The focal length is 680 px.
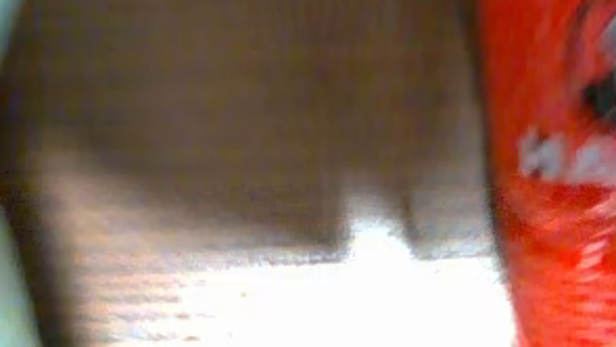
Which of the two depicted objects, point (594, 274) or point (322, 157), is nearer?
point (594, 274)

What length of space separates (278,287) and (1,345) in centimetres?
4.1

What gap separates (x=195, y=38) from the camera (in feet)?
0.333

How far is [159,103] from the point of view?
0.105 meters

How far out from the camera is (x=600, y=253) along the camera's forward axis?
0.262 ft

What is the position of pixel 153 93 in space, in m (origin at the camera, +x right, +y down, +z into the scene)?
(-0.023, -0.012, 0.105)

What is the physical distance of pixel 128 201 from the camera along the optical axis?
0.111 meters

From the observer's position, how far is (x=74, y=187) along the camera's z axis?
11.1 centimetres

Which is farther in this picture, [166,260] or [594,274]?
[166,260]

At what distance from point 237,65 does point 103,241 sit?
0.037 meters

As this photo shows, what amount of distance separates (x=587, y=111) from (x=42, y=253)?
0.286 ft

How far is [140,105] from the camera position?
10.6 centimetres

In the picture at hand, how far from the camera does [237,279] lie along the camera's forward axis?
0.374 ft

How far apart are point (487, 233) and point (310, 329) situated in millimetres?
34

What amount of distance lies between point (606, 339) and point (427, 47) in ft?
0.156

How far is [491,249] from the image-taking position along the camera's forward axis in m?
0.109

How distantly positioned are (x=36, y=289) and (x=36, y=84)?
3.5 centimetres

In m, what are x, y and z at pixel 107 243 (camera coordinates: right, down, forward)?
(-0.032, 0.011, 0.114)

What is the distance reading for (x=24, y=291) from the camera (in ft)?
0.386

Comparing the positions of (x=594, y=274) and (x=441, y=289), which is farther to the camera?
(x=441, y=289)

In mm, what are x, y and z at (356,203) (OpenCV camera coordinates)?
(8, 5, 108)
